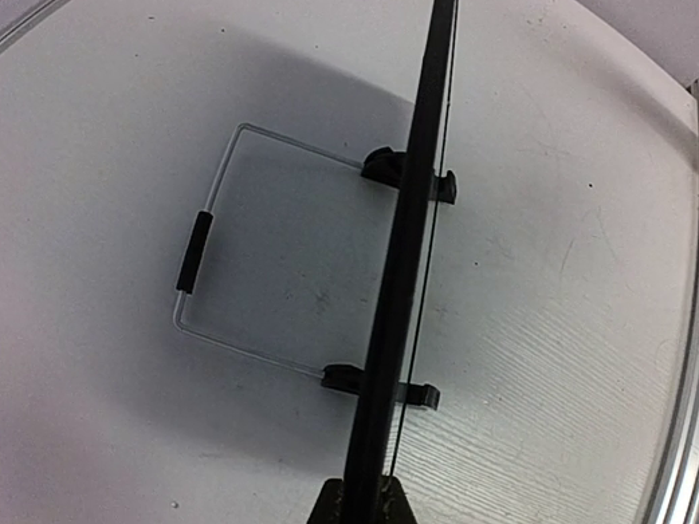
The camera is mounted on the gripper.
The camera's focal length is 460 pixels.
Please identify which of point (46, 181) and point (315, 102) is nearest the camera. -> point (46, 181)
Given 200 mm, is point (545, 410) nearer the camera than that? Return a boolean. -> false
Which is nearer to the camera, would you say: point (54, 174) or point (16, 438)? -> point (16, 438)
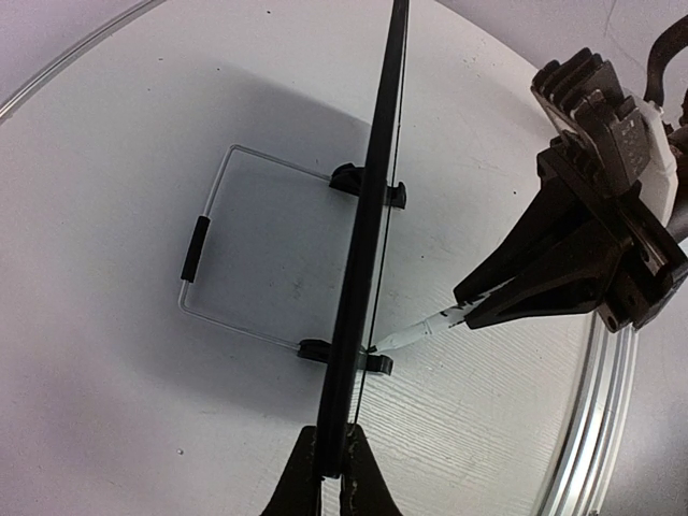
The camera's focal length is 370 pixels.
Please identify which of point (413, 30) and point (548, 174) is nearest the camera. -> point (548, 174)
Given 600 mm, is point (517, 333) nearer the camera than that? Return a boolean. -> true
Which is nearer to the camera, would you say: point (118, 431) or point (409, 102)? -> point (118, 431)
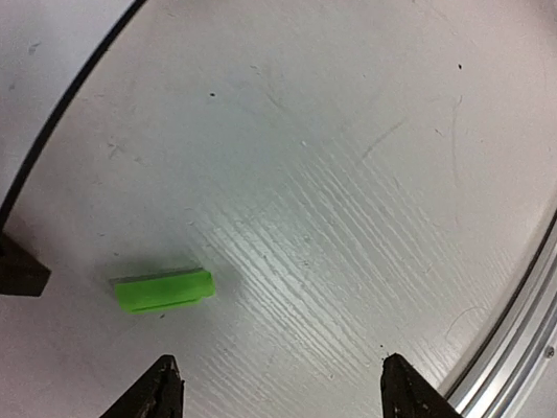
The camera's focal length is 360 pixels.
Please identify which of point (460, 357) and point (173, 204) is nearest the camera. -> point (173, 204)
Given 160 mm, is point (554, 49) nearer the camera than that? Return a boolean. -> false
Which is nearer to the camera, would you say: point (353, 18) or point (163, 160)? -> point (163, 160)
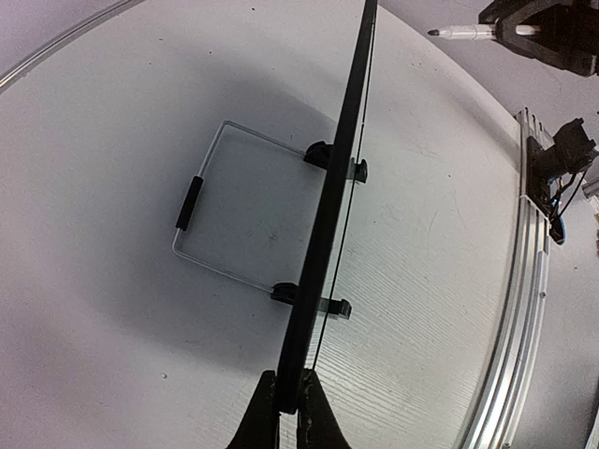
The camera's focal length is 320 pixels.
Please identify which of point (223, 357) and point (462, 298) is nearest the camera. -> point (223, 357)
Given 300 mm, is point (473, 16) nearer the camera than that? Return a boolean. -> false
